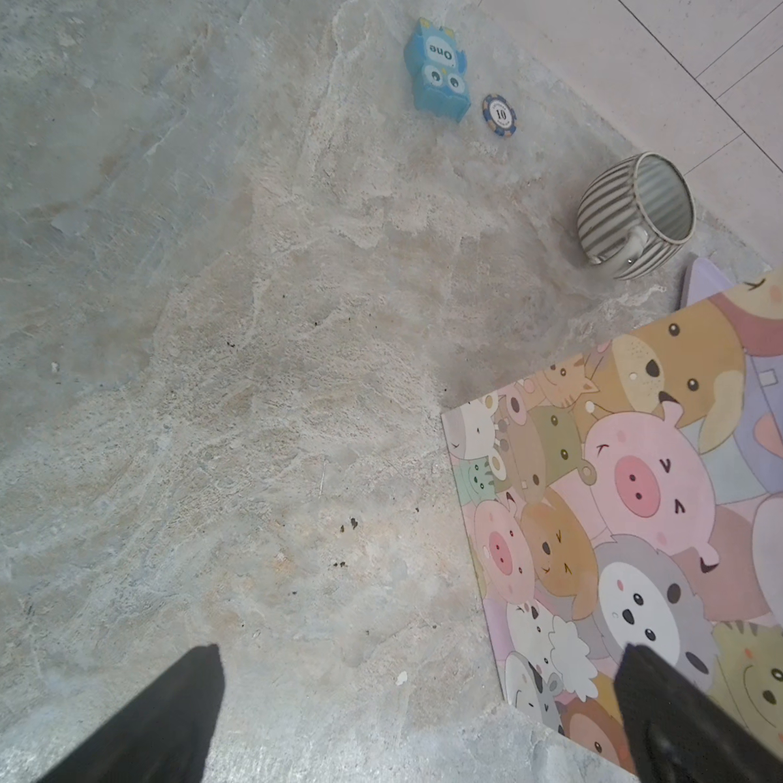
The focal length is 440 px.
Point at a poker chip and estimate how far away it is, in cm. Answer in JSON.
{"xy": [496, 109], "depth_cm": 41.9}
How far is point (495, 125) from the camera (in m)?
0.415
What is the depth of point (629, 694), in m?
0.088
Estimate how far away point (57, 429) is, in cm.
22.7
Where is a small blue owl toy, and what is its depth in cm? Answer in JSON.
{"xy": [435, 58], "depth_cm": 37.3}
